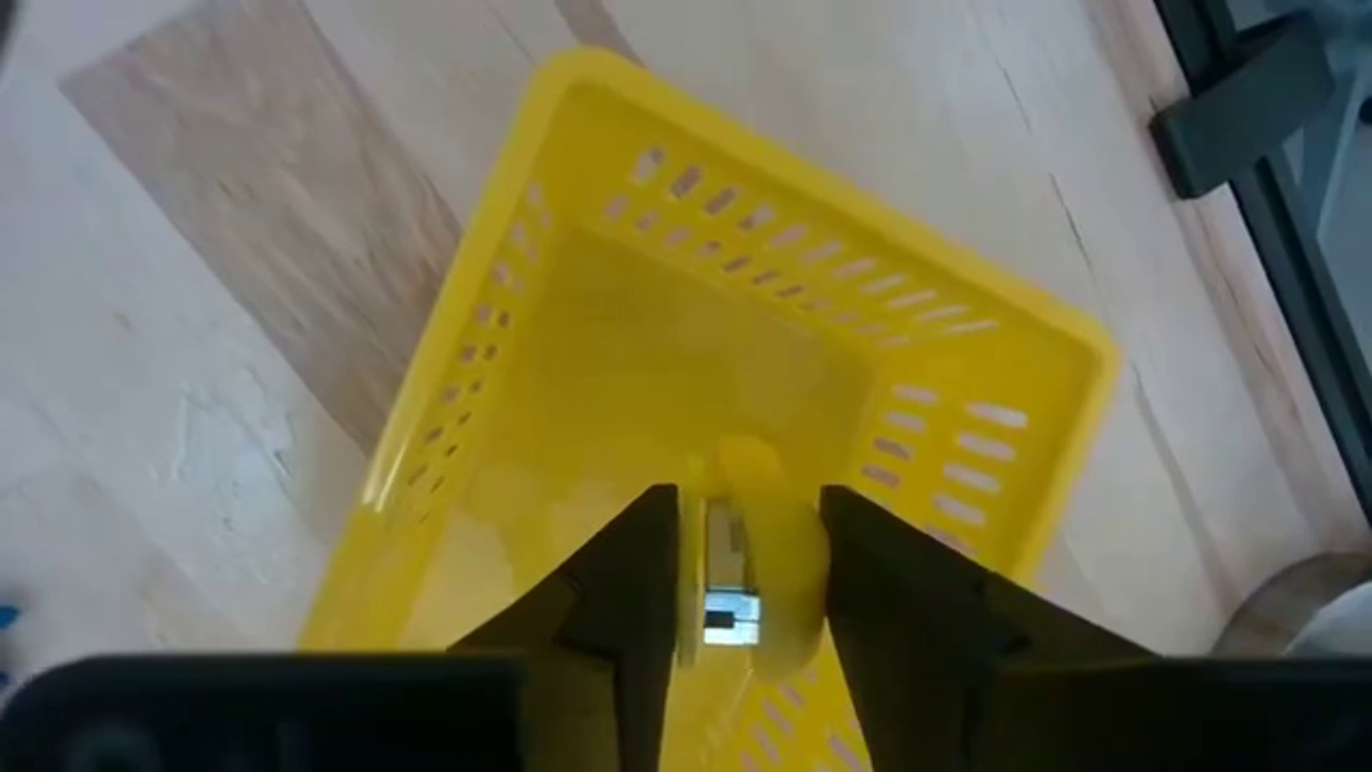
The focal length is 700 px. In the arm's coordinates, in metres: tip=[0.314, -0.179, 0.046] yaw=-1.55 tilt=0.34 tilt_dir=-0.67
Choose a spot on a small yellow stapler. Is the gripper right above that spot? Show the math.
Small yellow stapler: at (747, 545)
Where the gripper would land: (754, 513)
Gap right in the image ≈ -0.005 m
Gap up in the image ≈ -0.001 m
Image right, in the arm's axes = (cos(yaw), sin(yaw)) = (cos(-1.55), sin(-1.55)) = (0.021, -1.000)
Image up, in the arm's axes = (-sin(yaw), cos(yaw)) = (1.000, 0.021)
Move = gap right × image right + gap up × image up = -0.005 × (0.021, -1.000) + (-0.001) × (1.000, 0.021) = (-0.001, 0.005) m
Goal = tip + move = (0.314, -0.179) + (-0.001, 0.005) = (0.313, -0.174) m
Length of the move = √((-0.001)² + 0.005²) = 0.005 m
Lined up (within 0.02 m)? 0.005 < 0.02, so yes
